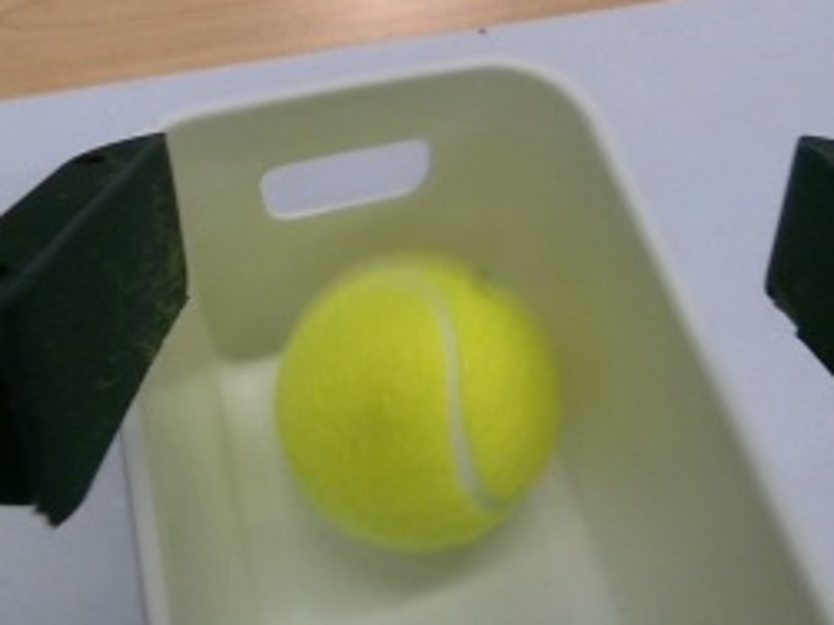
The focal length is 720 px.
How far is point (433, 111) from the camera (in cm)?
16.4
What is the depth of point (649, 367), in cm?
14.1
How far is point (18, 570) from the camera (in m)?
0.18
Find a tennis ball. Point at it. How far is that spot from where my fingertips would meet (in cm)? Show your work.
Where the fingertips would meet: at (463, 205), depth: about 10.8 cm
Tennis ball: at (420, 377), depth: about 14.4 cm
Forward = object depth - fingertip depth = 14.4 - 10.8 = 3.6 cm
Right of the fingertips: about -0.7 cm
Down from the fingertips: about 3.3 cm
Straight-line distance = sqrt(forward^2 + right^2 + down^2) = sqrt(3.6^2 + (-0.7)^2 + 3.3^2) = 4.9 cm
